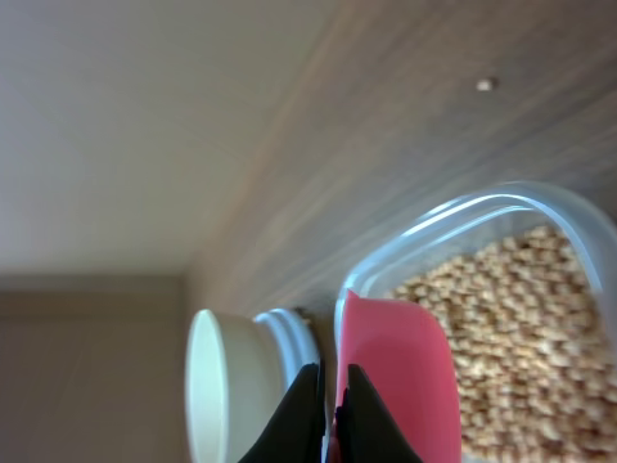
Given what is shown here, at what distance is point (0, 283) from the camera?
41.92 inches

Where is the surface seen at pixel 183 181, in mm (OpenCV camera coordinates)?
(-210, -84, 717)

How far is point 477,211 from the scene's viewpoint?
6.34 inches

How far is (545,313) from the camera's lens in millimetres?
168

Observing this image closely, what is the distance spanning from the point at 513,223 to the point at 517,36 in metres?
0.12

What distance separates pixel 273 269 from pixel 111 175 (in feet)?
1.05

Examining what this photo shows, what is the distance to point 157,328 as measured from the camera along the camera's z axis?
1158 millimetres

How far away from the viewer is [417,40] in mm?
303

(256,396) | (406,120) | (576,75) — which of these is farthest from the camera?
(256,396)

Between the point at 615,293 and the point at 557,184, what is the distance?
0.344 ft

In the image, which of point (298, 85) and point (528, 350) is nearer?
point (528, 350)

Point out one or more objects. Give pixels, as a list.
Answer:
- scoop (401,373)

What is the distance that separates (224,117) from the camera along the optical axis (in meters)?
0.57

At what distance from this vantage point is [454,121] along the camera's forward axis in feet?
0.87

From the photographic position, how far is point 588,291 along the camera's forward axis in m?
0.15

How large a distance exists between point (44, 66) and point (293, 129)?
272 mm

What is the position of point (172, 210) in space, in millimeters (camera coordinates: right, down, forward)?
(-258, -41, 815)

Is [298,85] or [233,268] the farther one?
[233,268]
